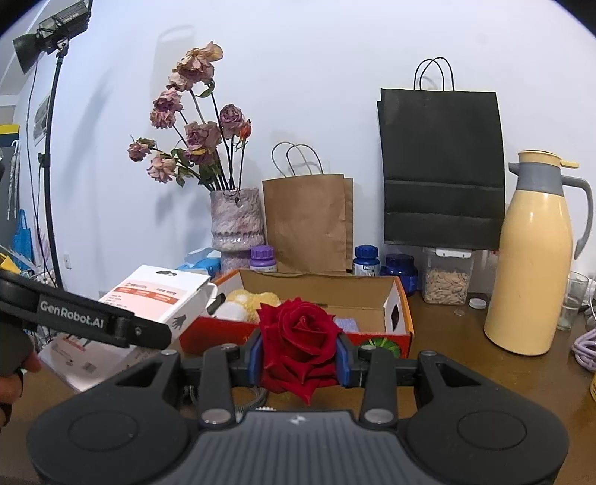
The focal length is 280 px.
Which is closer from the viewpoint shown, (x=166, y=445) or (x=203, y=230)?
(x=166, y=445)

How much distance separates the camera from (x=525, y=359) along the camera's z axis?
30.7 centimetres

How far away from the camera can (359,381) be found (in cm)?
9.3

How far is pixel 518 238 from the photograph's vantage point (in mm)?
317

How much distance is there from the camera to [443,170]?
1.531ft

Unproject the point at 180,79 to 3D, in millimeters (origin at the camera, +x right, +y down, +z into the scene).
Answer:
(-270, -431, 478)

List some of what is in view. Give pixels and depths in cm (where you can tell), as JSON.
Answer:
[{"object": "orange box", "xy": [404, 320], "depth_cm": 34.7}, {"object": "desk", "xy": [455, 354]}]

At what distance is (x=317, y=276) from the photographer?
1.793 feet

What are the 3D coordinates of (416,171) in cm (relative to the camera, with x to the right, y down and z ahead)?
(23.1, -19.3, 48.6)

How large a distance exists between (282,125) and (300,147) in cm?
8.0

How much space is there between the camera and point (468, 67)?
447 mm

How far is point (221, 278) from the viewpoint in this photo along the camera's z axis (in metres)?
0.518

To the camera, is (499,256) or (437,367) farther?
(499,256)

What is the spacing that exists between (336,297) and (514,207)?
377mm

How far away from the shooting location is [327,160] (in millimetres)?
645

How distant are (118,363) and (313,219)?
1.701ft

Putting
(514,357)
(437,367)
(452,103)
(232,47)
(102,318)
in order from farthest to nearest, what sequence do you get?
(232,47) > (452,103) > (514,357) > (102,318) > (437,367)

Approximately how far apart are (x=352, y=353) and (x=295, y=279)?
0.459m
